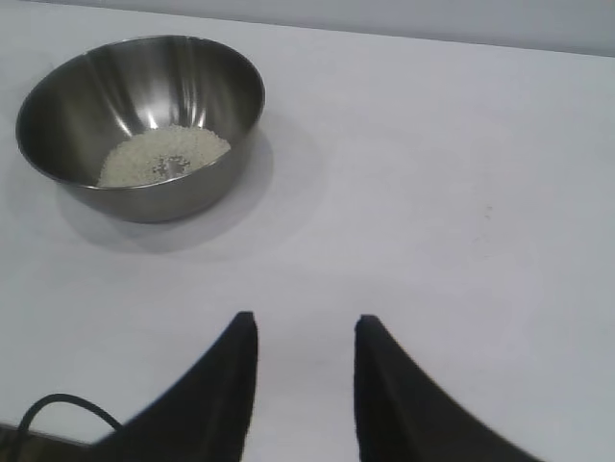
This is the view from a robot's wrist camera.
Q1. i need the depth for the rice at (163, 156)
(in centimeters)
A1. I'd estimate 48.9 cm.

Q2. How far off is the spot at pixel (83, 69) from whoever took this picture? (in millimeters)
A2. Estimated at 470 mm.

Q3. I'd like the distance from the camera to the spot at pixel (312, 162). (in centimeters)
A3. It's about 48.4 cm away.

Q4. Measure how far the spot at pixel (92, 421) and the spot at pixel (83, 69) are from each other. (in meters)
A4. My estimate is 0.317 m.

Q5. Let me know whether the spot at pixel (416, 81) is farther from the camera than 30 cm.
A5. Yes.

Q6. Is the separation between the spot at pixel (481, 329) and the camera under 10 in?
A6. No.

